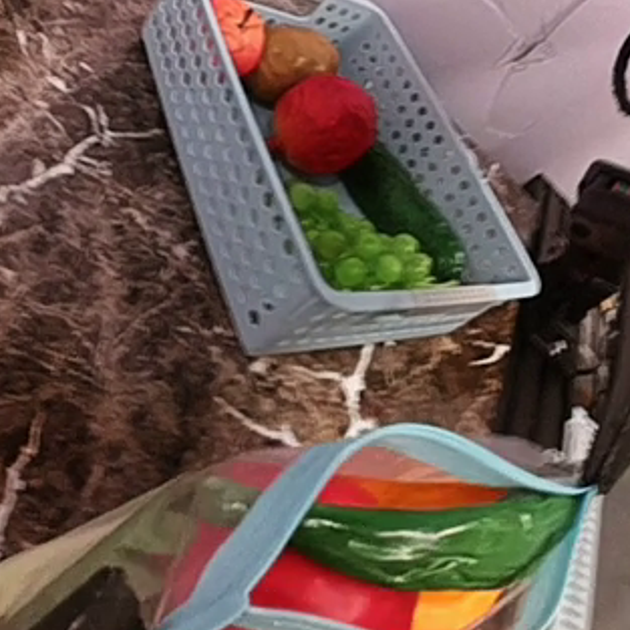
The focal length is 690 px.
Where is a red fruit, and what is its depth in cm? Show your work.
Location: (325, 117)
Opposite edges: (287, 161), (361, 87)
Apparent size = √((361 − 287)² + (161 − 87)²) = 105 px
Actual size ≈ 7.3 cm
Distance = focal length × actual size ÷ apparent size = 690 × 7.3 ÷ 105 = 48.0 cm
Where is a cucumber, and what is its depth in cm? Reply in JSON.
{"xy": [383, 188], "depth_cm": 51.3}
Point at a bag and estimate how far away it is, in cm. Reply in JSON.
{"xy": [339, 574], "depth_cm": 13.1}
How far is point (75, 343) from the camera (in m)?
0.312
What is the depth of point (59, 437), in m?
0.279
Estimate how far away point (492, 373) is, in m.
0.527
